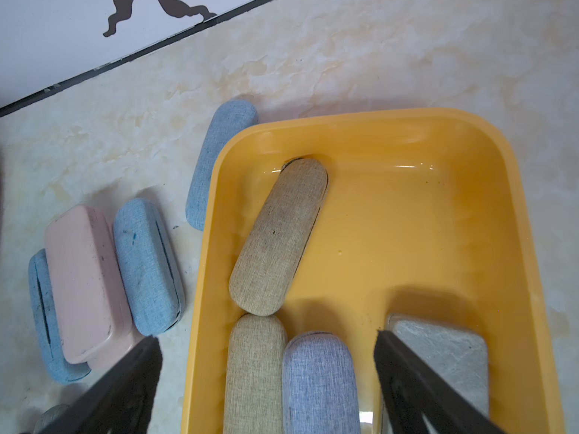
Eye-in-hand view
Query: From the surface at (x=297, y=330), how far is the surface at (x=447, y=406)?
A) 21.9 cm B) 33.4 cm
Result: A) 21.9 cm
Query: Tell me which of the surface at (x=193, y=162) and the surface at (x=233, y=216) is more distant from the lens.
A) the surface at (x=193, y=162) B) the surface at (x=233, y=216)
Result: A) the surface at (x=193, y=162)
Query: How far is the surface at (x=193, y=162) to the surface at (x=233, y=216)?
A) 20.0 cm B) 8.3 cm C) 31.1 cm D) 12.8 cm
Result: D) 12.8 cm
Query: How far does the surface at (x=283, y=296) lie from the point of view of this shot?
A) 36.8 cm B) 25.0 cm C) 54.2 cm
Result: B) 25.0 cm
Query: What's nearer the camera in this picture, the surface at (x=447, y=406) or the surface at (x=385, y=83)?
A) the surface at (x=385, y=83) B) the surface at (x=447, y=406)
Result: B) the surface at (x=447, y=406)
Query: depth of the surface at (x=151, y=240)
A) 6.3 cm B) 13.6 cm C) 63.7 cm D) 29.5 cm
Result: D) 29.5 cm
